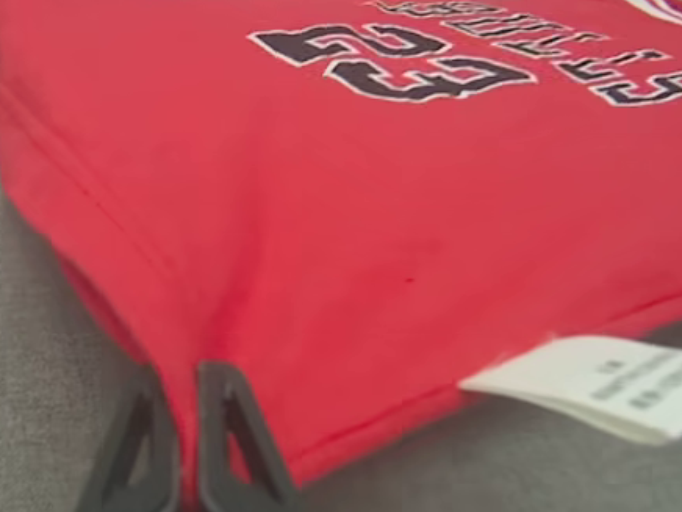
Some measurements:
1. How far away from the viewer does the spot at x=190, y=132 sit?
about 210 millimetres
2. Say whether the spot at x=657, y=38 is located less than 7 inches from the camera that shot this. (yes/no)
no
